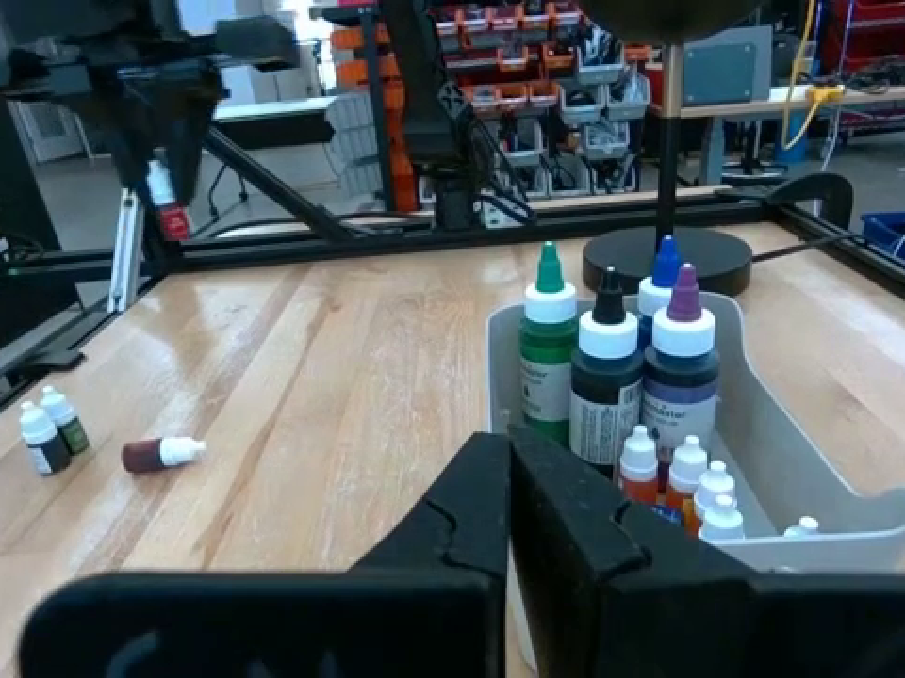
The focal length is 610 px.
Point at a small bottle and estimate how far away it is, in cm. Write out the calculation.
Position in the image: (59, 411)
Opposite edges: (44, 387), (83, 448)
Size in the image = √((83 − 44)² + (448 − 387)²) = 72 px
Physical size ≈ 4.8 cm
Distance from the camera = focal length × physical size / size in the image = 610 × 4.8 / 72 = 40.7 cm
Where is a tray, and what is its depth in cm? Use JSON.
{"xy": [792, 488], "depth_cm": 26.7}
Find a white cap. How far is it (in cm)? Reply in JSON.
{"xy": [721, 518], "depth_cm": 24.9}
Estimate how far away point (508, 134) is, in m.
2.10
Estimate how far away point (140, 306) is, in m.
0.65
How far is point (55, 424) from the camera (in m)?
0.39
